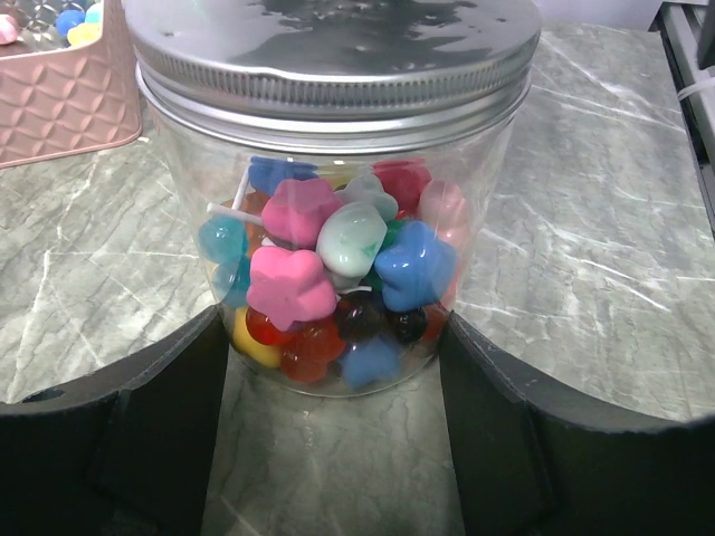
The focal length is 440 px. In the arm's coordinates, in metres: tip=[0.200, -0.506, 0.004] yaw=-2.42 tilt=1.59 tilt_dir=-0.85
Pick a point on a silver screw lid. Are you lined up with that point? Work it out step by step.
Silver screw lid: at (335, 56)
Going straight down, the gripper lands at: (338, 322)
Error right in the image ≈ 0.002 m
Error up in the image ≈ -0.015 m (measured in the arm's xy plane; from this camera angle, the point appears above the landing spot)
Image right, in the arm's axes = (cos(yaw), sin(yaw)) = (cos(-2.42), sin(-2.42)) = (-0.751, -0.661)
Image up, in the arm's axes = (-sin(yaw), cos(yaw)) = (0.661, -0.751)
Move = error right × image right + error up × image up = 0.002 × (-0.751, -0.661) + (-0.015) × (0.661, -0.751) = (-0.011, 0.010) m
Target = tip + move = (0.200, -0.506) + (-0.011, 0.010) = (0.189, -0.496) m
Length of the move = √((-0.011)² + 0.010²) = 0.015 m
Lined up (within 0.02 m)? 0.015 < 0.02, so yes
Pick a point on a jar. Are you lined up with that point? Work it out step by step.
Jar: at (335, 223)
Going straight down, the gripper lands at: (338, 322)
Error right in the image ≈ 0.001 m
Error up in the image ≈ -0.018 m (measured in the arm's xy plane; from this camera angle, the point appears above the landing spot)
Image right, in the arm's axes = (cos(yaw), sin(yaw)) = (cos(-2.42), sin(-2.42)) = (-0.751, -0.661)
Image up, in the arm's axes = (-sin(yaw), cos(yaw)) = (0.661, -0.751)
Move = error right × image right + error up × image up = 0.001 × (-0.751, -0.661) + (-0.018) × (0.661, -0.751) = (-0.013, 0.013) m
Target = tip + move = (0.200, -0.506) + (-0.013, 0.013) = (0.187, -0.493) m
Length of the move = √((-0.013)² + 0.013²) = 0.018 m
Lined up (within 0.02 m)? 0.018 < 0.02, so yes
